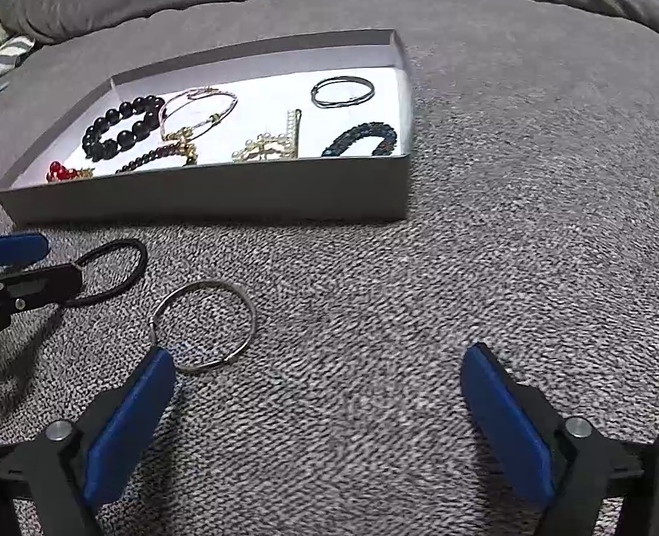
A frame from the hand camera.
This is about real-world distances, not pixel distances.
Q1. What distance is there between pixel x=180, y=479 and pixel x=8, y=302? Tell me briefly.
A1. approx 10.4 centimeters

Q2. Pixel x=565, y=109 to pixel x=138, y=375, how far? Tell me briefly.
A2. Estimated: 30.7 centimeters.

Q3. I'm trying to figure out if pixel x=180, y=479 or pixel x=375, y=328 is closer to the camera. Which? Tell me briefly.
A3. Pixel x=180, y=479 is in front.

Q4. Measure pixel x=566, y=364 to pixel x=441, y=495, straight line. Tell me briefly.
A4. Estimated: 6.3 centimeters.

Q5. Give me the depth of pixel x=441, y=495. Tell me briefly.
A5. Around 9.7 centimeters.

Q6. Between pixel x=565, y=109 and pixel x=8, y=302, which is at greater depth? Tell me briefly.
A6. Pixel x=565, y=109 is the more distant one.

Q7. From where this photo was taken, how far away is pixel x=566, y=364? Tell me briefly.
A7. 11.4 centimeters or so.

